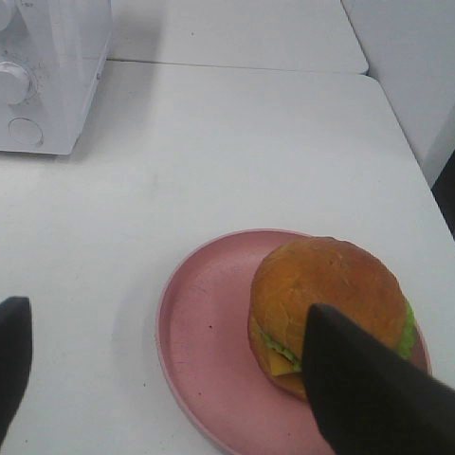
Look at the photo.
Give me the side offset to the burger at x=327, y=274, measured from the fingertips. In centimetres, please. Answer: right by 10.4 centimeters
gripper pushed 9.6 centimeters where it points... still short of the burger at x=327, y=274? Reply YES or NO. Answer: YES
